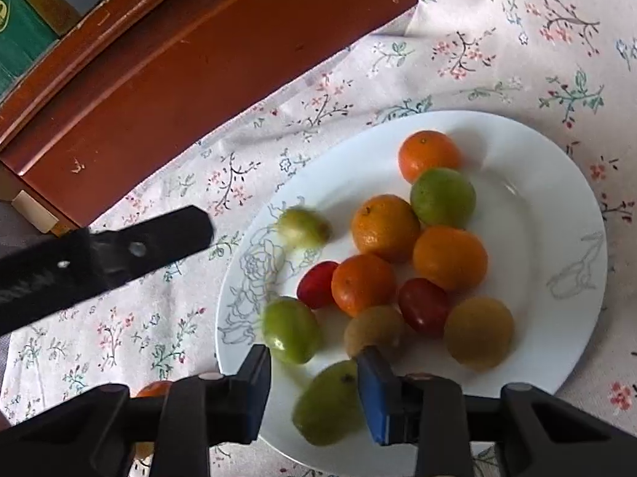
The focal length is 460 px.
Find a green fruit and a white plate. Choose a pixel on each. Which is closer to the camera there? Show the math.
Green fruit: pixel (302, 228), depth ≈ 25.5 cm
White plate: pixel (550, 217), depth ≈ 18.7 cm
Comparison: 18.7 < 25.5
Closer: white plate
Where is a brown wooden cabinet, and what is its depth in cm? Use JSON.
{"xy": [224, 21], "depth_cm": 31.9}
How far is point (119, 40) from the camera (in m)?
0.309
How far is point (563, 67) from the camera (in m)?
0.229
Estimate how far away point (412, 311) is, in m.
0.188
